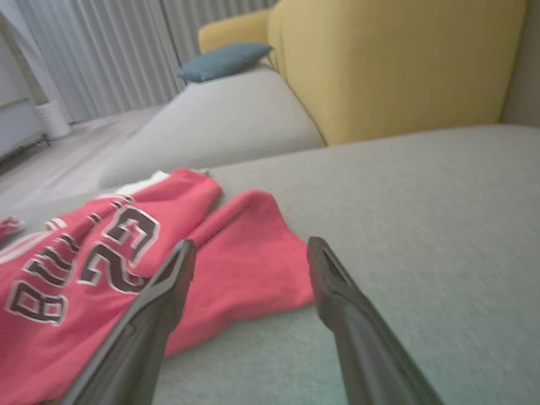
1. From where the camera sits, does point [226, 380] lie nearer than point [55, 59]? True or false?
True
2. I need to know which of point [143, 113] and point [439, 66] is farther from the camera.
Point [143, 113] is farther.
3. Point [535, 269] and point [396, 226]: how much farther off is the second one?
2.1 inches.
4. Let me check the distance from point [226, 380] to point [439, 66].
Approximately 22.5 inches.
